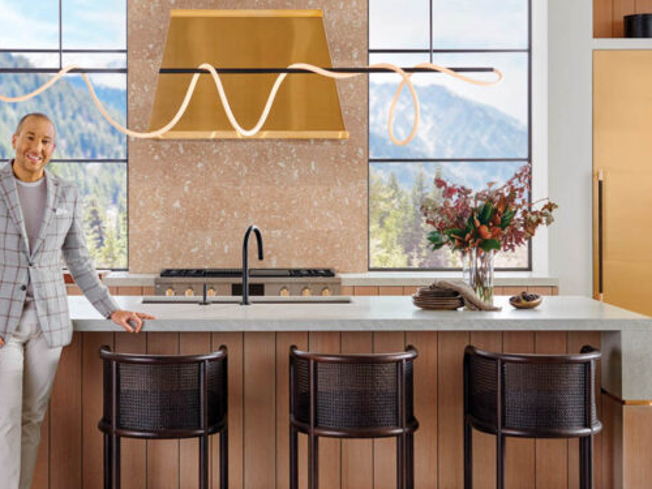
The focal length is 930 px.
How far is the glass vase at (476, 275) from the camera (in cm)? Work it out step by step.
Endpoints: (491, 250), (491, 308)
Actual size: about 24.9 cm
Size in pixels = 308 - 250 = 58 px
Depth = focal length * actual size / size in pixels = 930 * 24.9 / 58 = 399.3 cm
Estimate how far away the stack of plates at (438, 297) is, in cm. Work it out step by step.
Endpoints: (412, 298), (463, 298)
Actual size: about 21.3 cm
Size in pixels = 463 - 412 = 51 px
Depth = focal length * actual size / size in pixels = 930 * 21.3 / 51 = 388.4 cm
